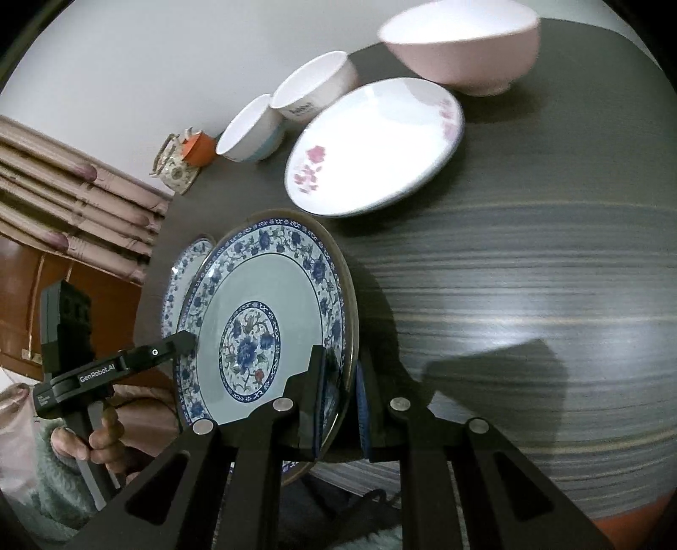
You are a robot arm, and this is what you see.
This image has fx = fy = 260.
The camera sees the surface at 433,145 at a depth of 17.9 cm.
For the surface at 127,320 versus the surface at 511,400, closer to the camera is the surface at 511,400.
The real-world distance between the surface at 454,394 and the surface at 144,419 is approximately 140.6 cm.
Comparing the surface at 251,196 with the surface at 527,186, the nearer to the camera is the surface at 527,186.
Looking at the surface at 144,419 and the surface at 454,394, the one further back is the surface at 144,419.
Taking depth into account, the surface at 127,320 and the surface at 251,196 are 96.4 cm apart.
